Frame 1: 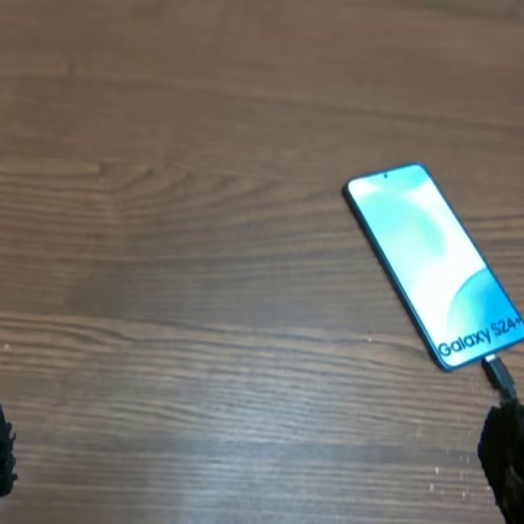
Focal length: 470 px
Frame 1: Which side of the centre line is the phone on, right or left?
Right
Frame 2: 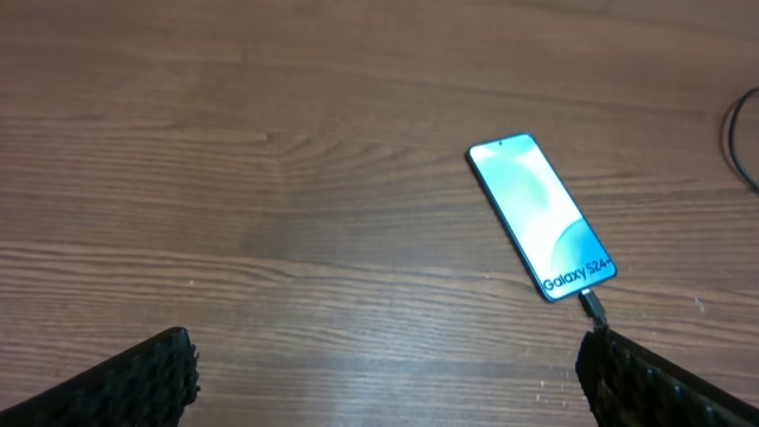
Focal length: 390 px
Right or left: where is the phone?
Right
